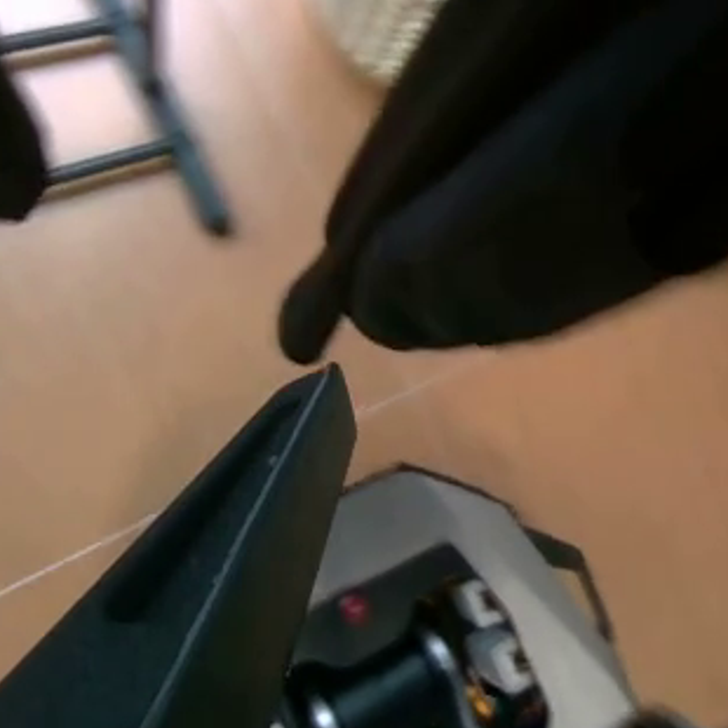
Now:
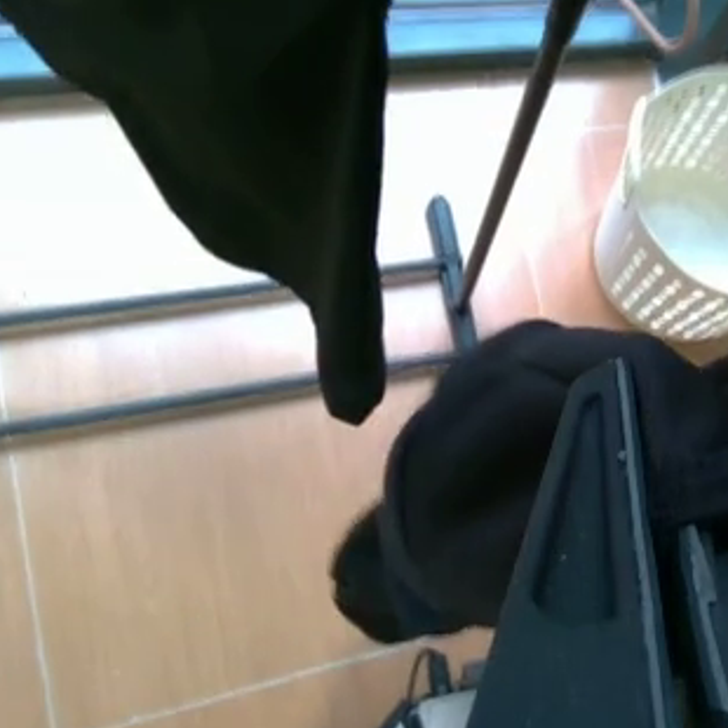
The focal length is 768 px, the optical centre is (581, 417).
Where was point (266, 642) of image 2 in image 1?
[7, 537]
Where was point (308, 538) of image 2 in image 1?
[26, 406]
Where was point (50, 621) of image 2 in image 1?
out of view
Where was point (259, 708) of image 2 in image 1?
[23, 612]
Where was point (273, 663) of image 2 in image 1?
[25, 559]
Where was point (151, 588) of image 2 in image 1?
out of view
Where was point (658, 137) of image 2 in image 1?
out of view
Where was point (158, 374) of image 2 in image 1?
out of view
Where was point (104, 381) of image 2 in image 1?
out of view
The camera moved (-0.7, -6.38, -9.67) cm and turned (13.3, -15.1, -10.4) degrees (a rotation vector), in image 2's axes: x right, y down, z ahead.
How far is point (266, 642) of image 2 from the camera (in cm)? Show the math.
In image 1: (7, 537)
Lens distortion: too large to triangulate
Estimated depth ≈ 107.3 cm
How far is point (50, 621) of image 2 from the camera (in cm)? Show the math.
In image 1: out of view, so can't triangulate
Estimated depth ≈ 100.8 cm
